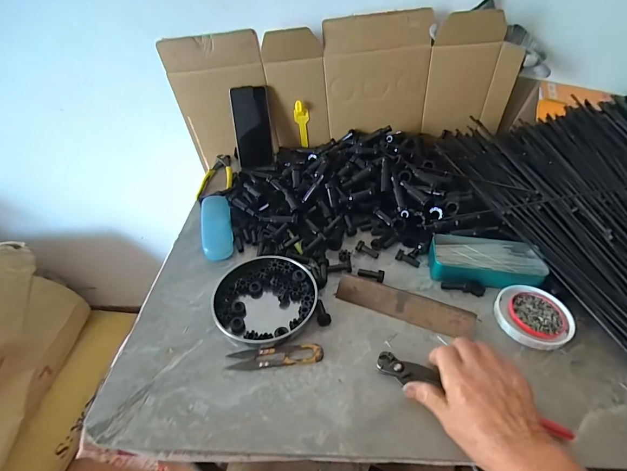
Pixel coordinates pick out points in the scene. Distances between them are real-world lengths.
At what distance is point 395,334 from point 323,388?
118 millimetres

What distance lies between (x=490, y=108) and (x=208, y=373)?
73.2 cm

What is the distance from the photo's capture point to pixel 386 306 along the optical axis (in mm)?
454

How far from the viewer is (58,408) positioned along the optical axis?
100.9cm

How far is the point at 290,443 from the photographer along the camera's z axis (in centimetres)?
34.1

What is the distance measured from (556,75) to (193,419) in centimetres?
92.2

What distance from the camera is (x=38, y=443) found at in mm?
940

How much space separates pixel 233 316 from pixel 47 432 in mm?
968

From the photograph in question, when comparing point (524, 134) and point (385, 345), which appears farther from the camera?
point (524, 134)

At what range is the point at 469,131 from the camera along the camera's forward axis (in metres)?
0.686

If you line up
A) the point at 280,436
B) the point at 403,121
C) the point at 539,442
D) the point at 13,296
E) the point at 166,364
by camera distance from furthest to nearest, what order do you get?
the point at 13,296, the point at 403,121, the point at 166,364, the point at 280,436, the point at 539,442

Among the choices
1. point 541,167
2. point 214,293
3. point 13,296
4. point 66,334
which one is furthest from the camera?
point 66,334

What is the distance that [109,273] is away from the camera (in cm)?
127.2

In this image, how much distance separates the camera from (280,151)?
31.03 inches

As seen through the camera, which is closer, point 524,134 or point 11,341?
point 524,134

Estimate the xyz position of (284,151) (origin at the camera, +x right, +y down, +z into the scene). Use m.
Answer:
(-0.069, -0.202, 0.789)

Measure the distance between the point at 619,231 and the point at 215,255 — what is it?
1.905 ft

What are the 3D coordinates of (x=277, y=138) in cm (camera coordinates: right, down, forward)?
(-8.7, -23.1, 78.2)

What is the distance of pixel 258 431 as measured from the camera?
0.354m

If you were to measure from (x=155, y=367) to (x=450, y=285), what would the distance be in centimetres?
41.6

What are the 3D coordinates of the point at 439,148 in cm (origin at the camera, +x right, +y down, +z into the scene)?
(25.9, -17.9, 67.6)

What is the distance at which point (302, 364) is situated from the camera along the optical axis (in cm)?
40.4

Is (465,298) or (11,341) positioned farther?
(11,341)
